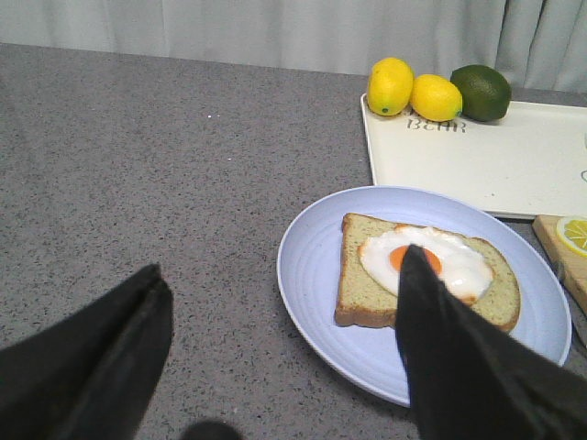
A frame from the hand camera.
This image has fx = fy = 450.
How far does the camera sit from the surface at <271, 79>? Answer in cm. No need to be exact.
roughly 70 cm
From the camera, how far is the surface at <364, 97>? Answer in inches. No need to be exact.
roughly 26 in
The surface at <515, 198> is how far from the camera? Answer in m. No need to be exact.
roughly 0.50 m
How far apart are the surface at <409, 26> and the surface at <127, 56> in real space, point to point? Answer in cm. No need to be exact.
roughly 45 cm
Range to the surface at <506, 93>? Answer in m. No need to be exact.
roughly 0.60 m
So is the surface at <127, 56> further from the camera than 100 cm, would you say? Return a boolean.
false
